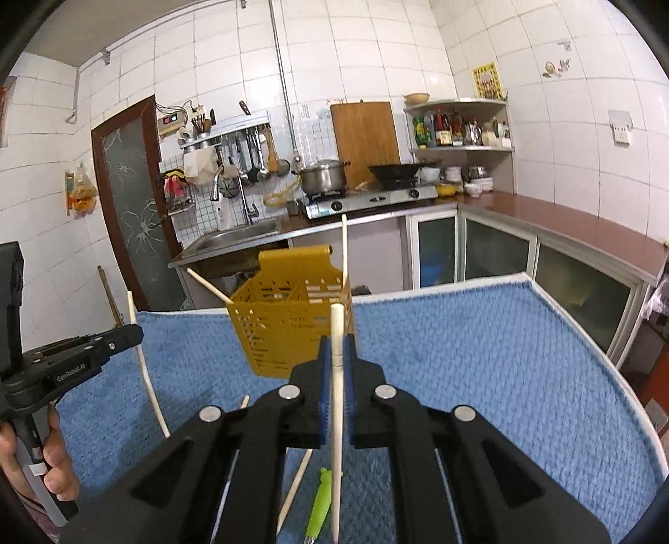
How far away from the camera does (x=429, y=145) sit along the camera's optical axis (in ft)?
5.039

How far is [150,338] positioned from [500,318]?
2.405ft

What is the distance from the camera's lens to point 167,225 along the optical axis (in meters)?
1.501

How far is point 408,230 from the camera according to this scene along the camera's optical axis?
1.248 m

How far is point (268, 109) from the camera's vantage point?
1.374m

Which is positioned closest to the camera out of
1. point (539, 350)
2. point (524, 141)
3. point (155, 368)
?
point (539, 350)

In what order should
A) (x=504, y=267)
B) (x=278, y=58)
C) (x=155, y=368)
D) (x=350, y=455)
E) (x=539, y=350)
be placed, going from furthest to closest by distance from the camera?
1. (x=278, y=58)
2. (x=504, y=267)
3. (x=155, y=368)
4. (x=539, y=350)
5. (x=350, y=455)

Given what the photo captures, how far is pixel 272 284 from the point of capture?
0.368 meters

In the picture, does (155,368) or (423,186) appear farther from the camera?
(423,186)

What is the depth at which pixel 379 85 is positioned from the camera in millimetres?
1431

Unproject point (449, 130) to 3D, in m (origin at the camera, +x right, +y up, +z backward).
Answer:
(0.763, 0.959, -1.397)

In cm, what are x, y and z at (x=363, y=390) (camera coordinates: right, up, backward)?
(0.9, -3.8, -7.8)

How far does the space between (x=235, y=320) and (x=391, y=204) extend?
3.652ft

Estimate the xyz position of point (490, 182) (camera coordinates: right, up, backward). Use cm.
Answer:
(107.6, 64.0, -146.3)

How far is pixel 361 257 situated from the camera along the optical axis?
51.55 inches

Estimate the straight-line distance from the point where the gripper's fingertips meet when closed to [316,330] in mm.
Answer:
171

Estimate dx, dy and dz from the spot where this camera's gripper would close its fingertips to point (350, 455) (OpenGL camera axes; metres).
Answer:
(0.015, -0.155, -0.095)

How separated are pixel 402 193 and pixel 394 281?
487 millimetres

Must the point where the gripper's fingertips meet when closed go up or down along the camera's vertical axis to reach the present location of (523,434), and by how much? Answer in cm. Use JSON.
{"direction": "down", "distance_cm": 14.0}

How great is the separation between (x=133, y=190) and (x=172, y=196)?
426 millimetres

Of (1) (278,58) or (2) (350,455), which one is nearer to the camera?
(2) (350,455)

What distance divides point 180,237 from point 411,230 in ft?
4.921

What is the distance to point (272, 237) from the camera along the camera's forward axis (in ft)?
3.677

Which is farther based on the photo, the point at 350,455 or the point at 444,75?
the point at 444,75

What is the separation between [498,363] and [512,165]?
5.249 feet

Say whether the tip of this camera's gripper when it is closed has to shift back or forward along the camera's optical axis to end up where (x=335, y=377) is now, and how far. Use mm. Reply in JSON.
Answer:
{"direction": "back", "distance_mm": 19}

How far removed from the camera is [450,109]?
4.505 ft
